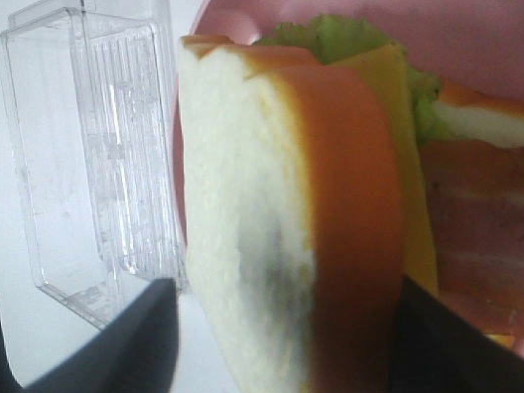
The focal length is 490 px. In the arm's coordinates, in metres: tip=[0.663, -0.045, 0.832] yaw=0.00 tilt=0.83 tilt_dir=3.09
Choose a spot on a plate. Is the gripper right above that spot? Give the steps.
Plate: pixel (490, 24)
Spot straight below the gripper: (265, 307)
Error right in the image: about 0.008 m
Error up in the image: about 0.065 m
Image right, in the arm's axes = (cos(yaw), sin(yaw)) = (cos(0.00), sin(0.00)) = (1.000, 0.000)
Image up, in the arm's axes = (-sin(yaw), cos(yaw)) = (0.000, 1.000)
Move = error right * image right + error up * image up = 0.008 * (1.000, 0.000) + 0.065 * (0.000, 1.000) = (0.008, 0.065) m
New position = tip + move = (0.663, -0.045) + (0.008, 0.065) = (0.671, 0.020) m
Length of the move = sqrt(0.008^2 + 0.065^2) = 0.065 m
Lined up (within 0.02 m)? 0.065 >= 0.02, so no
